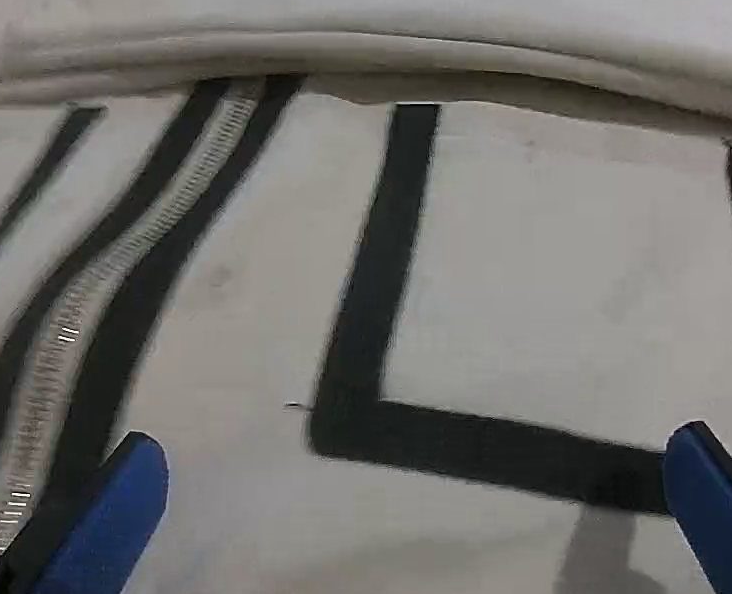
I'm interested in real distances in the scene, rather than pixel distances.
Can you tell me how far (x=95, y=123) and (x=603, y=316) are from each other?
7.32 inches

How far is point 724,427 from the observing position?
0.406ft

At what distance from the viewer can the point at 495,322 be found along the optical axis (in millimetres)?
145

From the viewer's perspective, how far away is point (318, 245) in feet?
0.54

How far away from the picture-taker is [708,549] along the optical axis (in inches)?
3.35

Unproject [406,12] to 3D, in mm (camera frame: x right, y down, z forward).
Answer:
(13, -96, 193)

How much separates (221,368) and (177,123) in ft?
0.34

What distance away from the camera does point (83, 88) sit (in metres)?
0.22

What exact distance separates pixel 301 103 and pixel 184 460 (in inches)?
5.00

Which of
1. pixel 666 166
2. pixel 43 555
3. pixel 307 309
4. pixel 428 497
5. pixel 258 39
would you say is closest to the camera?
pixel 43 555

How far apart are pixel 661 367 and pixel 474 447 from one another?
0.05 meters

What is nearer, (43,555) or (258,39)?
(43,555)

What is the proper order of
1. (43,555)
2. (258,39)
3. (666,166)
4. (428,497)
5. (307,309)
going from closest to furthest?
(43,555) → (428,497) → (307,309) → (666,166) → (258,39)

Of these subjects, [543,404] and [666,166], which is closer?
[543,404]

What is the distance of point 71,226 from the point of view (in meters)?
0.17

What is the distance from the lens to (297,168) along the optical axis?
0.599 ft

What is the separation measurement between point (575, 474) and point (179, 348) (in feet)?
0.31

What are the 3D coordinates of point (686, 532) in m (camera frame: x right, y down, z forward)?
(0.057, 0.043, 0.094)

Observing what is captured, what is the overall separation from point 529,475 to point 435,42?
13.8cm

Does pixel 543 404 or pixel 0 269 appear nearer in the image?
pixel 543 404

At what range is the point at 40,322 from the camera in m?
0.14

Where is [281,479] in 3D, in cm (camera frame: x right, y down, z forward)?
(-1.8, 3.8, 12.5)

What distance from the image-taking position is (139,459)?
102 mm
